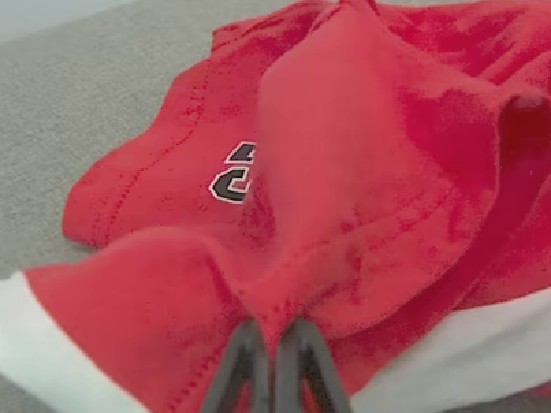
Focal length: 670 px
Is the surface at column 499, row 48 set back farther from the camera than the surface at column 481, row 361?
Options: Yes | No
Yes

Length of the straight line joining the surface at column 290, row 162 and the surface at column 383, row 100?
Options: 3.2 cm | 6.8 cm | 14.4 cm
3.2 cm

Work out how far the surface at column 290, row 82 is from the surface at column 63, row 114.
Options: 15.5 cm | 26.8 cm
15.5 cm

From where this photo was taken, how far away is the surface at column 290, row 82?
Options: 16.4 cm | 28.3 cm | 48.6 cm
16.4 cm

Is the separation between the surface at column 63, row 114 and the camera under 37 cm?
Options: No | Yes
Yes

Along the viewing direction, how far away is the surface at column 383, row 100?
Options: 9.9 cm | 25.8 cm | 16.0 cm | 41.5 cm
16.0 cm

